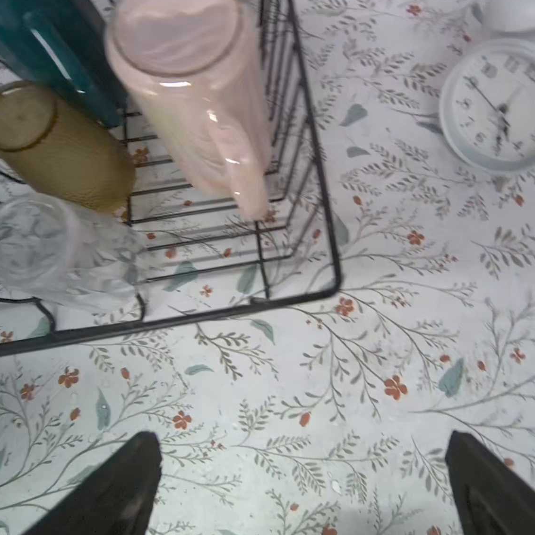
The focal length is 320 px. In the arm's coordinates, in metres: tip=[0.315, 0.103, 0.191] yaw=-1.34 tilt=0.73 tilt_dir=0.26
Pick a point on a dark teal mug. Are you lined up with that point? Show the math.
Dark teal mug: pixel (41, 30)
Spot straight below the gripper: (311, 396)
Error right in the image ≈ -0.182 m
Error up in the image ≈ 0.228 m
Image right, in the arm's axes = (cos(yaw), sin(yaw)) = (cos(-1.34), sin(-1.34)) = (0.229, -0.973)
Image up, in the arm's axes = (-sin(yaw), cos(yaw)) = (0.973, 0.229)
Move = error right × image right + error up × image up = -0.182 × (0.229, -0.973) + 0.228 × (0.973, 0.229) = (0.180, 0.229) m
Goal = tip + move = (0.315, 0.103) + (0.180, 0.229) = (0.495, 0.332) m
Distance to move = √(0.180² + 0.229²) = 0.291 m
Lined up (within 0.02 m)? 0.291 ≥ 0.02, so no
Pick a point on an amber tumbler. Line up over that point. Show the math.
Amber tumbler: pixel (57, 149)
Spot straight below the gripper: (311, 396)
Error right in the image ≈ -0.169 m
Error up in the image ≈ 0.154 m
Image right, in the arm's axes = (cos(yaw), sin(yaw)) = (cos(-1.34), sin(-1.34)) = (0.229, -0.973)
Image up, in the arm's axes = (-sin(yaw), cos(yaw)) = (0.973, 0.229)
Move = error right × image right + error up × image up = -0.169 × (0.229, -0.973) + 0.154 × (0.973, 0.229) = (0.111, 0.200) m
Goal = tip + move = (0.315, 0.103) + (0.111, 0.200) = (0.426, 0.303) m
Distance to move = √(0.111² + 0.200²) = 0.229 m
Lined up before moving (within 0.02 m)? 0.229 ≥ 0.02, so no
